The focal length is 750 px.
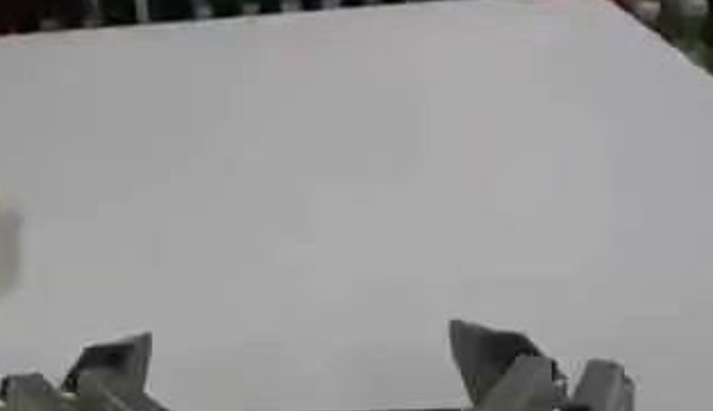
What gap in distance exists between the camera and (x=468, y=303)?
34.9 centimetres

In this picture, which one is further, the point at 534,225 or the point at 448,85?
the point at 448,85

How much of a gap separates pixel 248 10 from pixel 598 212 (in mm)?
965

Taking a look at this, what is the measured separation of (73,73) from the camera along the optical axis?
1.841ft

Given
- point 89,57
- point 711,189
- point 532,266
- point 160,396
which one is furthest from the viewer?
point 89,57

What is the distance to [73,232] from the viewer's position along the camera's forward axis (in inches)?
15.39

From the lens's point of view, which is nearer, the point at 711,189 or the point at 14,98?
the point at 711,189

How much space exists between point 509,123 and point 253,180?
171mm

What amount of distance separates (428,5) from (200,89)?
242 millimetres

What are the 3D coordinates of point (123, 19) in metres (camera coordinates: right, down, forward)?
(-0.326, -0.260, 1.022)

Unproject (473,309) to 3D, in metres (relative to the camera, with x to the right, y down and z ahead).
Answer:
(0.052, 0.047, 0.344)

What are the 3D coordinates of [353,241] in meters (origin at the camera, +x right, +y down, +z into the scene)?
(-0.003, 0.018, 0.386)

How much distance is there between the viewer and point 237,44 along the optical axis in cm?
60.4

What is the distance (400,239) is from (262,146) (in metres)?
0.126

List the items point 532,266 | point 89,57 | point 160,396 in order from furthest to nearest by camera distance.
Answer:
1. point 89,57
2. point 532,266
3. point 160,396

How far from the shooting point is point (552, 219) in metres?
0.403

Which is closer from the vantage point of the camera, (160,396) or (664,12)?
(160,396)

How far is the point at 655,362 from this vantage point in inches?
12.57

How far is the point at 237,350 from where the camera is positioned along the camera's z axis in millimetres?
322

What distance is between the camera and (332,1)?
1.243m

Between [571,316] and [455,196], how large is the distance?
0.343 ft

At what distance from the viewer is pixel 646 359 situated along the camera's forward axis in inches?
12.61

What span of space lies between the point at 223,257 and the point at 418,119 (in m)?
0.182
